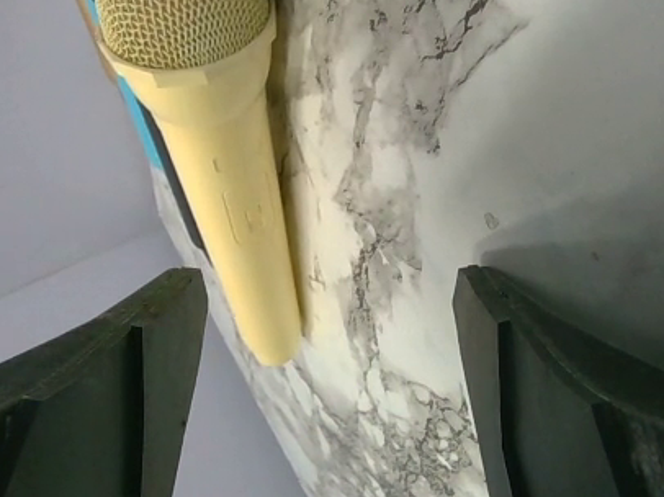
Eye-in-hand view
how far ahead of the gripper tips is the cream microphone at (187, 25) along its axis
No need to be exact.
=> Roughly 5 centimeters
how much left or right till im lined up with the cream microphone
No need to be exact.
=> 4 centimeters to the left
